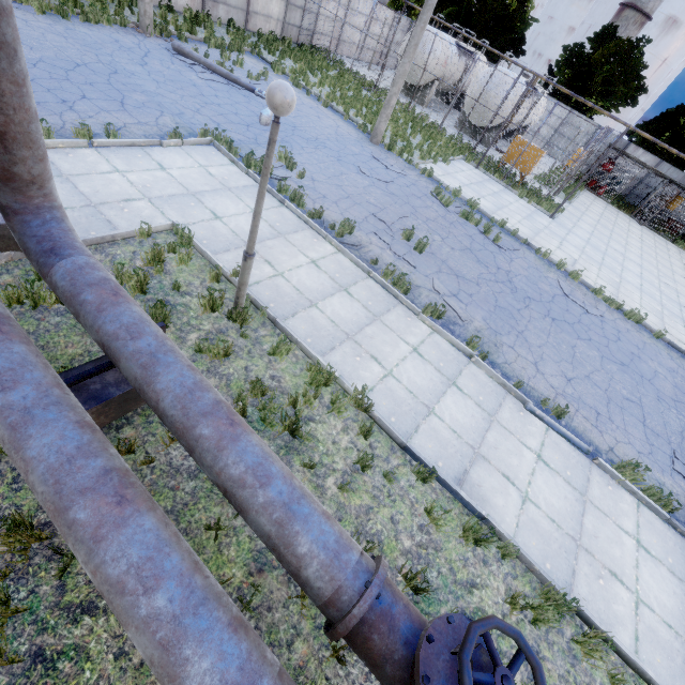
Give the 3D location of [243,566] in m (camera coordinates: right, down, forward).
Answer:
(-1.06, 2.40, 3.67)

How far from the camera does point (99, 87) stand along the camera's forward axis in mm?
9406

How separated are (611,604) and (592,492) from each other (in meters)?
1.79

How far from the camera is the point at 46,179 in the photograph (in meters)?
3.81

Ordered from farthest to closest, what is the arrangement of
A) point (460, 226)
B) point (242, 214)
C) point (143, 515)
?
point (460, 226)
point (242, 214)
point (143, 515)

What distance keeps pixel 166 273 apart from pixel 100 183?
2806 millimetres

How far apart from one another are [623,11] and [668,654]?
290 ft

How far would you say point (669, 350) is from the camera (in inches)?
475

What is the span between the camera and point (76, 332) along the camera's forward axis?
4.68 m

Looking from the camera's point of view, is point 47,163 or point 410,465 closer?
point 47,163

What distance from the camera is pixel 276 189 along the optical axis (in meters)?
9.10

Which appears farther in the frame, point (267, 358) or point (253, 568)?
point (267, 358)

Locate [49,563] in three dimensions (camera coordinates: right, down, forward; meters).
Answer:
(-2.70, 2.04, 3.16)

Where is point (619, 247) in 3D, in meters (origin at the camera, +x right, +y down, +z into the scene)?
(15.42, -5.28, 19.09)

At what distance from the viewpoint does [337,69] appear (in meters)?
23.2

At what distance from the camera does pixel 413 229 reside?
32.3ft

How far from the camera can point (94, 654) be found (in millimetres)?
2910

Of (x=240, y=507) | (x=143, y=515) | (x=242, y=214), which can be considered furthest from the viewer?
(x=242, y=214)

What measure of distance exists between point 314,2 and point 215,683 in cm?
3077

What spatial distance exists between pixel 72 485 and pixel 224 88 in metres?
15.0

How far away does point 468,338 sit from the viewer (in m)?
7.69

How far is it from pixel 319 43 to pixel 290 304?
27841 millimetres

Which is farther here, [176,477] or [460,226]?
[460,226]
